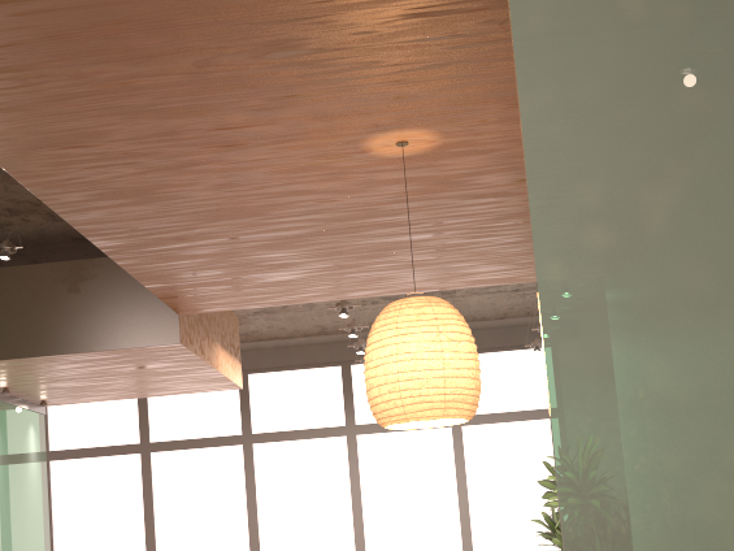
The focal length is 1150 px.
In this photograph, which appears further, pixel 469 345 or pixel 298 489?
pixel 298 489

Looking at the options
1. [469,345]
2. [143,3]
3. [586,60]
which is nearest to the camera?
[586,60]

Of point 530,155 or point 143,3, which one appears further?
point 143,3

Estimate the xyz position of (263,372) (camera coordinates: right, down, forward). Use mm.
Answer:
(-1021, 951, 11210)

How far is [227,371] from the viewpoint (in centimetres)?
832

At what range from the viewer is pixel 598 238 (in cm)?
136

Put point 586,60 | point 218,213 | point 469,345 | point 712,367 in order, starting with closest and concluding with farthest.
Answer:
point 712,367, point 586,60, point 469,345, point 218,213

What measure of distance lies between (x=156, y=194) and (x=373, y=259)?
160cm

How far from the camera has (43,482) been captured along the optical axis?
28.7 feet

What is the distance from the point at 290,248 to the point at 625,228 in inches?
168

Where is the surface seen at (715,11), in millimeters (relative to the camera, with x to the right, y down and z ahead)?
(414, -311, 1415)

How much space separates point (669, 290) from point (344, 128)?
2793 mm

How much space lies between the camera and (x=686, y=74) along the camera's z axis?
1.40 meters

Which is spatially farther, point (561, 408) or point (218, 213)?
point (218, 213)

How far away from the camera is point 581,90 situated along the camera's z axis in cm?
140

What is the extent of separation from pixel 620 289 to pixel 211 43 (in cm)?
220

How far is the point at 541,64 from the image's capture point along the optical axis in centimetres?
141

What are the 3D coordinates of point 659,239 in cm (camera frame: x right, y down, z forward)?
(34, -4, 136)

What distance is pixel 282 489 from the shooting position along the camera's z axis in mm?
10949

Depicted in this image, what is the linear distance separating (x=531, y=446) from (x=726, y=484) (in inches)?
385

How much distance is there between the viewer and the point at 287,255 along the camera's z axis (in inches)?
224

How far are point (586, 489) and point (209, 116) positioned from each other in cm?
276

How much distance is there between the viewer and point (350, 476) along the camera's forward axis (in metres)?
10.9
